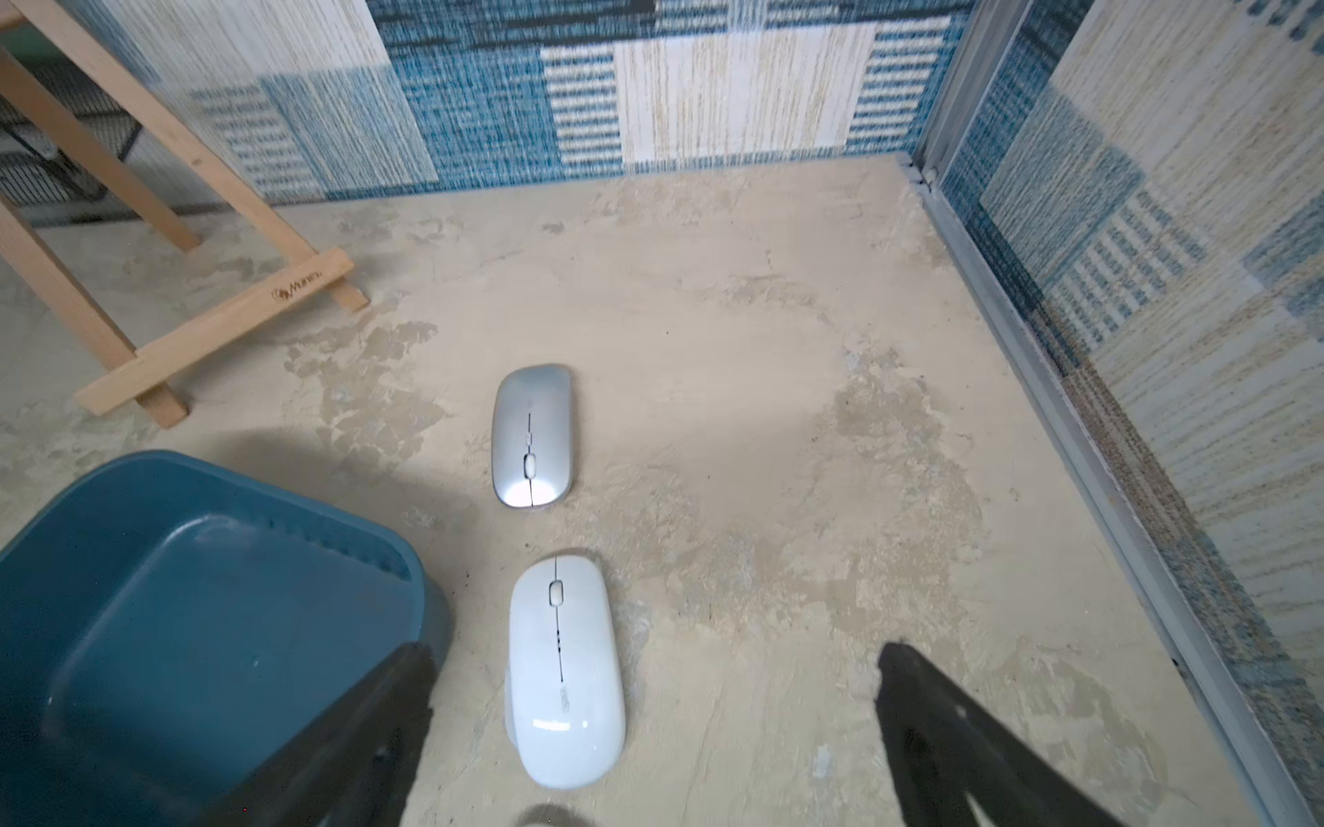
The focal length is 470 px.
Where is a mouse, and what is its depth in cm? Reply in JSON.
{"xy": [563, 667], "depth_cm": 24.8}
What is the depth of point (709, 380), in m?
0.373
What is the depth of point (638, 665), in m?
0.275
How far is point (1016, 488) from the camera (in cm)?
32.0
